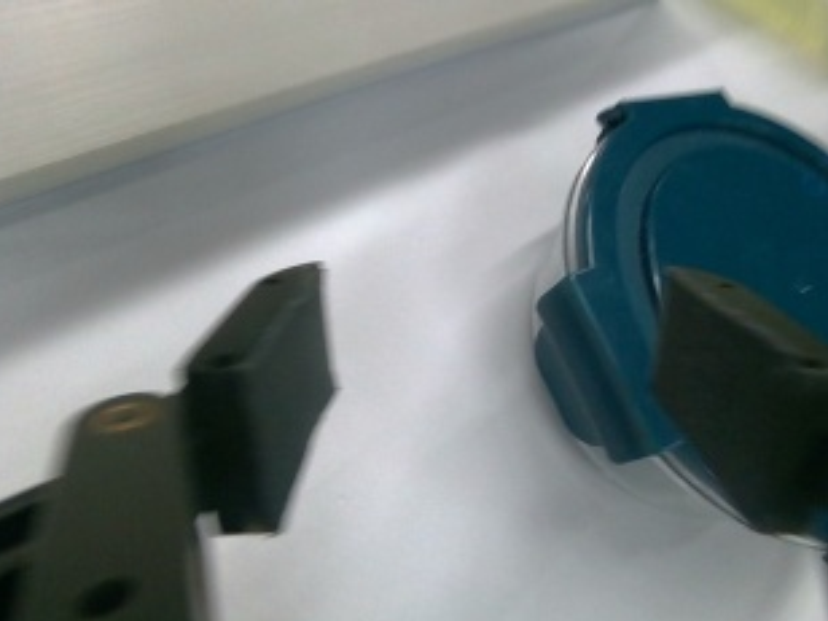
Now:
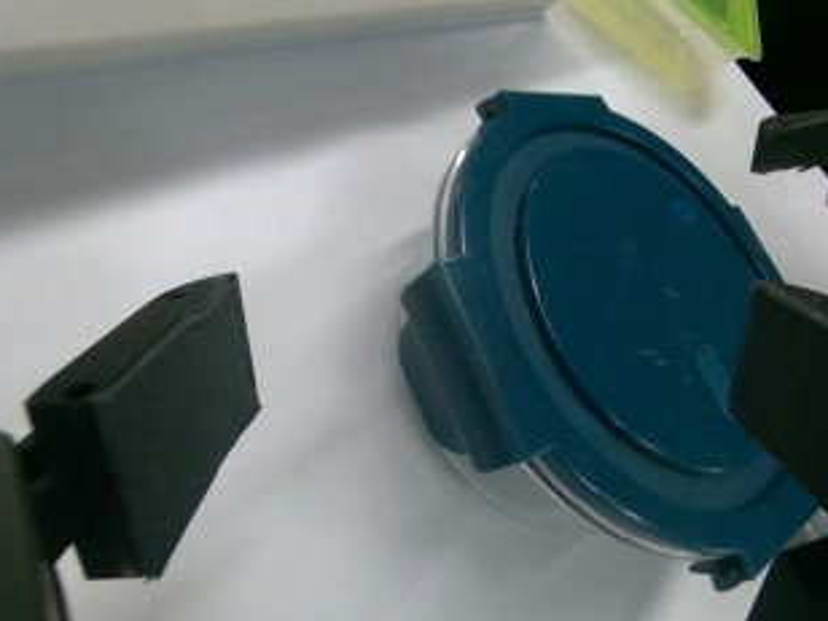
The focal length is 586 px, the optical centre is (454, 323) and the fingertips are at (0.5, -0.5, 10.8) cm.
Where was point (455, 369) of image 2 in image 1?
[591, 372]
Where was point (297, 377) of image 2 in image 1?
[442, 376]
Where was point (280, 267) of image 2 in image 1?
[423, 276]
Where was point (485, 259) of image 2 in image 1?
[612, 268]
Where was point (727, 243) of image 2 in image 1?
out of view
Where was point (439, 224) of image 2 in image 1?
[568, 237]
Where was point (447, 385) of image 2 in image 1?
[584, 387]
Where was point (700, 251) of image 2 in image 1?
out of view
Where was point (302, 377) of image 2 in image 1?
[446, 376]
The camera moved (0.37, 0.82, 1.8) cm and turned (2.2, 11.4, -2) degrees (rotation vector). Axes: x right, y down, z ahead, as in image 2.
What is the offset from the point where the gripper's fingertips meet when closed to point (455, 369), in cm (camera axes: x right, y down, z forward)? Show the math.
Match in image 1: (591, 372)
Lens distortion: small
Corrected for the turn = (591, 372) rotated by (-2.2, -11.4, 2) degrees = (470, 396)
Shift in y = 396 - 369 = 27 px
Pixels from centre = 396 - 323 = 73 px
Depth = (focal length × move down - pixels from centre × move ahead) / shift = (586 × 0.82 - 73 × 1.8) / 27 = (480.52 - 131.4) / 27 = 349.12 / 27 = 12.9 cm
Right of the camera = (x - centre x) × depth / focal length = (455 - 454) × 12.9 / 586 = 0.0 cm
Down from the camera = (y - centre y) × depth / focal length = (369 - 323) × 12.9 / 586 = 1.0 cm
From the fingertips = (right, down, depth) - fingertips = (0.0, 1.0, 12.9) - (0.5, -0.5, 10.8) = (-0.5, 1.5, 2.1) cm
If I closed now, would that point be between the fingertips? no
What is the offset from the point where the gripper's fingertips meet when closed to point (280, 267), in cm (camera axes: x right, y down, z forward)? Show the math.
Match in image 1: (423, 276)
Lens distortion: small
Corrected for the turn = (423, 276) rotated by (-2.2, -11.4, 2) degrees = (305, 294)
Shift in y = 294 - 267 = 27 px
Pixels from centre = 294 - 323 = -29 px
Depth = (focal length × move down - pixels from centre × move ahead) / shift = (586 × 0.82 - (-29) × 1.8) / 27 = (480.52 - (-52.2)) / 27 = 532.72 / 27 = 19.7 cm
Right of the camera = (x - centre x) × depth / focal length = (280 - 454) × 19.7 / 586 = -5.8 cm
Down from the camera = (y - centre y) × depth / focal length = (267 - 323) × 19.7 / 586 = -1.9 cm
From the fingertips = (right, down, depth) - fingertips = (-5.8, -1.9, 19.7) - (0.5, -0.5, 10.8) = (-6.3, -1.4, 8.9) cm
If I closed now, would that point be between the fingertips? no
